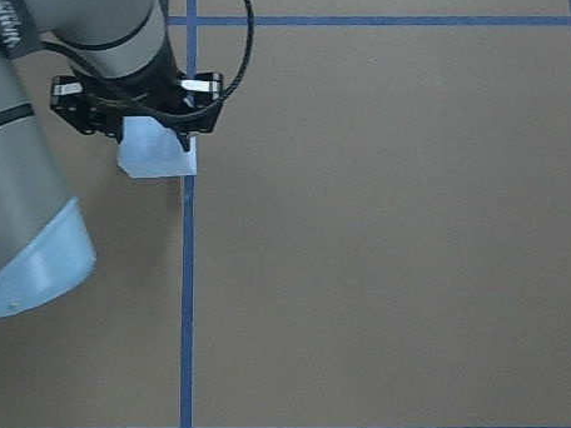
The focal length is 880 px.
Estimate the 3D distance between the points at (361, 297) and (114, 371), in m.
0.232
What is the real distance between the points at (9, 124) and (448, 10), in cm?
55.3
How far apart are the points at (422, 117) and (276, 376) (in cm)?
28.9
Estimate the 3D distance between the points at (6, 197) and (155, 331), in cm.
33.3
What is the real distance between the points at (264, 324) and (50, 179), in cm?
34.4
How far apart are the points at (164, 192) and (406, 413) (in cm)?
29.3
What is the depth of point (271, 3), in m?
0.908
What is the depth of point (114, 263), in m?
0.811
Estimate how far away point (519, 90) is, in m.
0.878
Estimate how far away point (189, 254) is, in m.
0.817
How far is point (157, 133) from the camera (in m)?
0.754
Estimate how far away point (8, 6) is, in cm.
49.8
